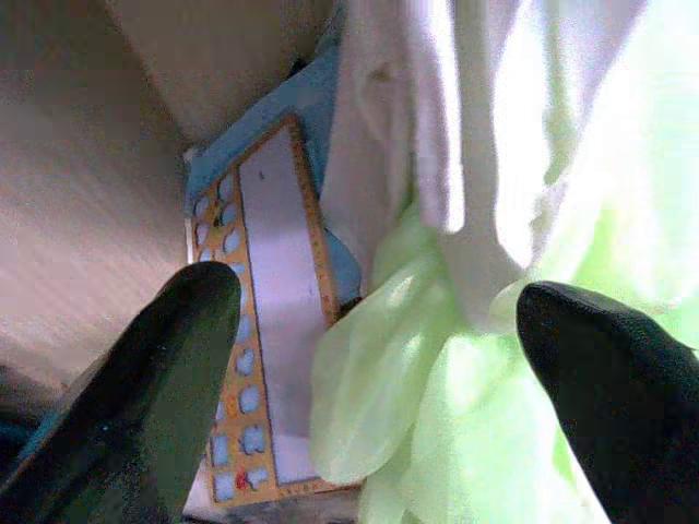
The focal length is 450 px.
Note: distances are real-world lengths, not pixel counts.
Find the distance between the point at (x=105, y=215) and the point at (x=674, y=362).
17.9 inches
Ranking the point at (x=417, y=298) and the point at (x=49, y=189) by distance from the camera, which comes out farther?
the point at (x=49, y=189)
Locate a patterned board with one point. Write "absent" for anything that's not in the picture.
(x=267, y=328)
